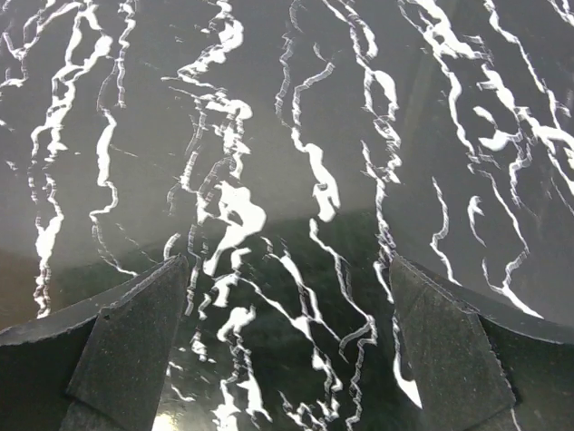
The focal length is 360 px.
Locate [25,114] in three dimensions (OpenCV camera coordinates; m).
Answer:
(-0.197, -0.076, 0.269)

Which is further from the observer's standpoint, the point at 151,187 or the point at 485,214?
the point at 151,187

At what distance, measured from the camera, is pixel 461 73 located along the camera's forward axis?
0.236m

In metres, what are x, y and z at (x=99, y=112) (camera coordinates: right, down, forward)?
(-0.137, -0.075, 0.260)

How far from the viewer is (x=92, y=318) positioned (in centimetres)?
8.6

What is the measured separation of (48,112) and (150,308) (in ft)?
0.760

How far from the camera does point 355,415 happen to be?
0.167 metres

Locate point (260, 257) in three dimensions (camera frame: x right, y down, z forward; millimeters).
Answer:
(-15, 24, 203)

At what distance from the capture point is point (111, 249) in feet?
0.711

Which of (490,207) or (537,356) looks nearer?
(537,356)

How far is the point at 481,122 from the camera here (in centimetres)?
22.0

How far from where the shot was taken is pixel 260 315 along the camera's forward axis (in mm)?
191

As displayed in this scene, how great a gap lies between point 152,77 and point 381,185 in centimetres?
18.8

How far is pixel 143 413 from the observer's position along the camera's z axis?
0.106 metres

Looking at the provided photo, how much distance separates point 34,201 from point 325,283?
0.660 ft

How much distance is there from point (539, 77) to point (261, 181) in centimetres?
19.3

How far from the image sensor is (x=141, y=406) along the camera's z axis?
4.09 inches

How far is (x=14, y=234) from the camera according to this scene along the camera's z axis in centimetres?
22.9

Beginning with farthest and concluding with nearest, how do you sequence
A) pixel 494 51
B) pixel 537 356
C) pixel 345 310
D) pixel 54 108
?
pixel 54 108
pixel 494 51
pixel 345 310
pixel 537 356

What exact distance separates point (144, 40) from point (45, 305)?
20.9cm

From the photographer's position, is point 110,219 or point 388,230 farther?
point 110,219

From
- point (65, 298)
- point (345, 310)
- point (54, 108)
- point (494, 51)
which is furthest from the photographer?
point (54, 108)
